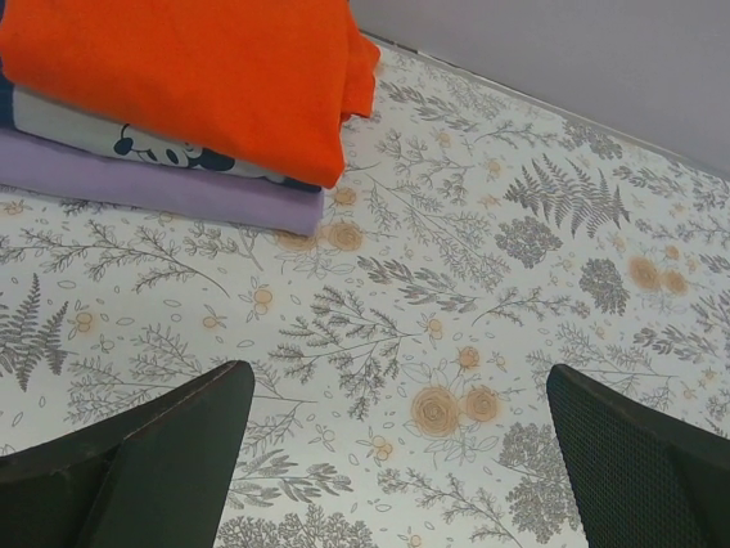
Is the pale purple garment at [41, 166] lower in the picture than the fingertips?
nope
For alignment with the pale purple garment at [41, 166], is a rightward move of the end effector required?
nope
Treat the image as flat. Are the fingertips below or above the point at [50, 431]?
above
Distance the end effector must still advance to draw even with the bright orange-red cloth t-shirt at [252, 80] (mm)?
approximately 251 mm
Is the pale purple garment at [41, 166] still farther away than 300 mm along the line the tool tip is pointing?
nope
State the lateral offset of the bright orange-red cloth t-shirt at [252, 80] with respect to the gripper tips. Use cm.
left 10.0 cm
